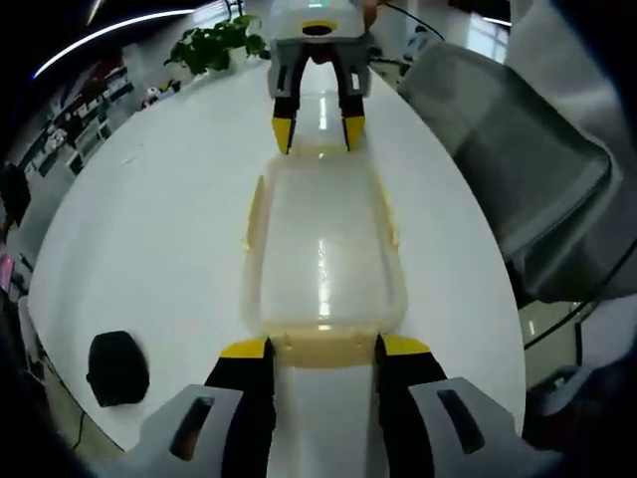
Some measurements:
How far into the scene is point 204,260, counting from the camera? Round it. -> Around 0.16 m.
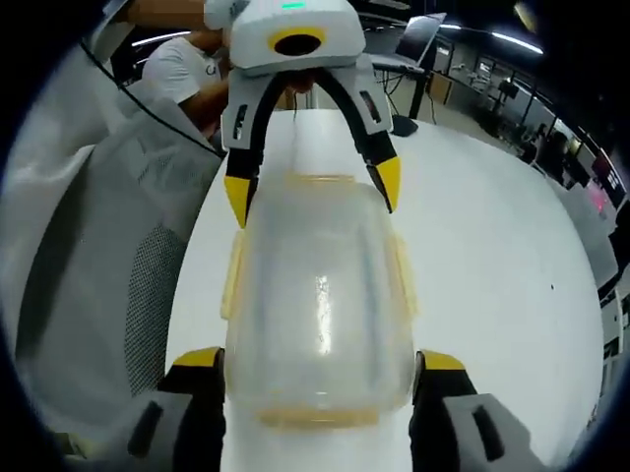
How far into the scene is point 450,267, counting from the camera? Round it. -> Around 0.21 m.
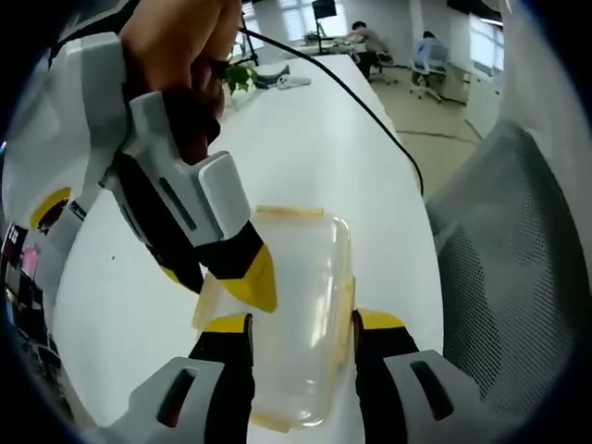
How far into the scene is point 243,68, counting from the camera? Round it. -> Around 0.48 m.
